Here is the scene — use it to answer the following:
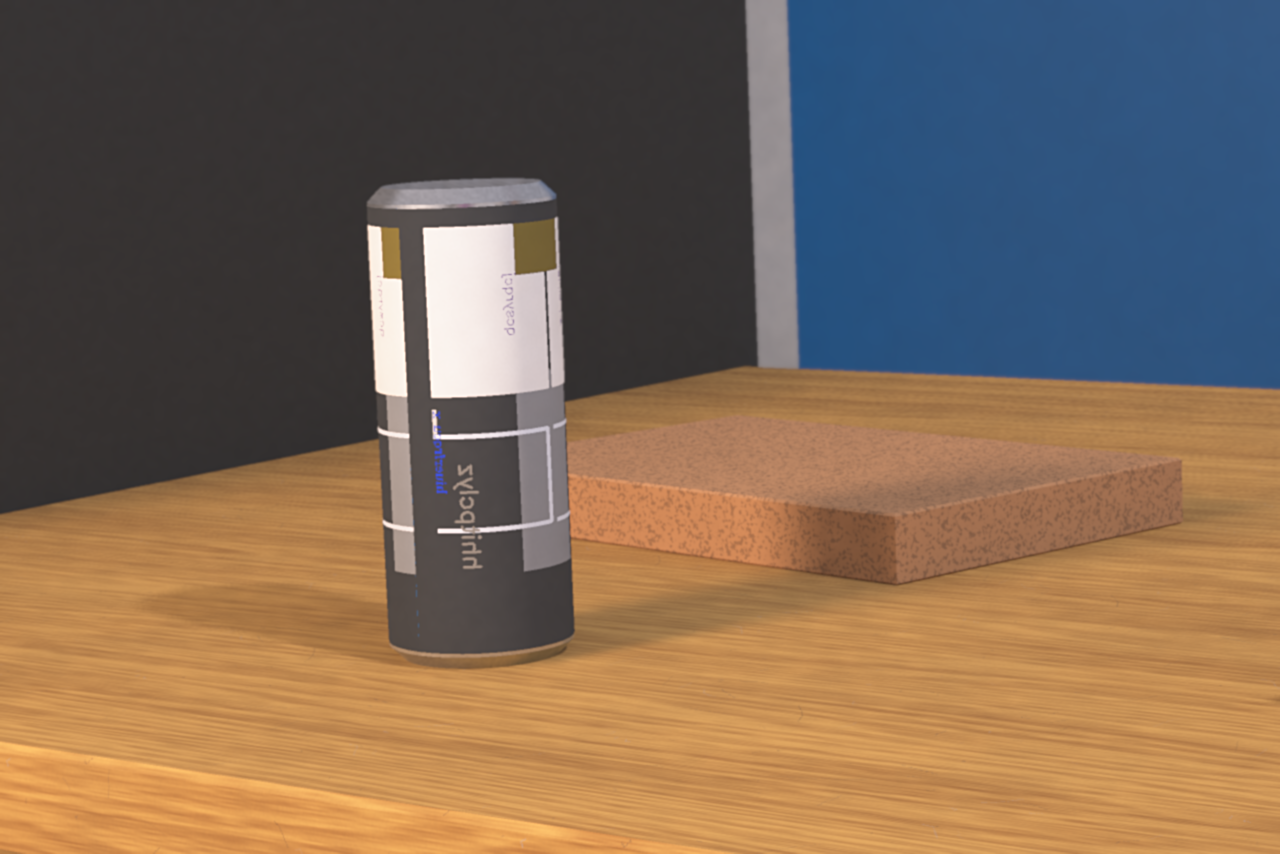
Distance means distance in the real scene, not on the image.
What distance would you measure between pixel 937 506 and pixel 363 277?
17.11 inches

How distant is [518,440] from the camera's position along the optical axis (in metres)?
0.897

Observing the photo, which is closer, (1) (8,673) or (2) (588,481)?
(1) (8,673)

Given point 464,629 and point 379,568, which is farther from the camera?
point 379,568

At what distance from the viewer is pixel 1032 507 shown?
104.6 cm

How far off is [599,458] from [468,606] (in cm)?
25.6

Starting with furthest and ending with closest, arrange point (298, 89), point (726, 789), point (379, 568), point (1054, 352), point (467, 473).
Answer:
point (1054, 352), point (298, 89), point (379, 568), point (467, 473), point (726, 789)

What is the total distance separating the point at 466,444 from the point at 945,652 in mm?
145

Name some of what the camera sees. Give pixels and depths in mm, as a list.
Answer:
- box (858,496): 1040 mm

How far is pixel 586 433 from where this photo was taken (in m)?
1.390

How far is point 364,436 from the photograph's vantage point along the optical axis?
139.1cm

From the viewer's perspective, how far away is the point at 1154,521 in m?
1.089

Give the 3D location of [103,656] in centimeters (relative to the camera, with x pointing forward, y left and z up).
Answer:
(94.4, 15.6, -6.7)

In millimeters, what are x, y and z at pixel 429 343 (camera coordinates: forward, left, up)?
(892, 58, 23)

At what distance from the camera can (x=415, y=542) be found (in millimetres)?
903

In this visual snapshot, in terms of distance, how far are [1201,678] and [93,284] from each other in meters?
0.554

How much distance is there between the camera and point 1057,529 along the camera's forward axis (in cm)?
105.6

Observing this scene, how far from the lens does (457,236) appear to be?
34.88 inches
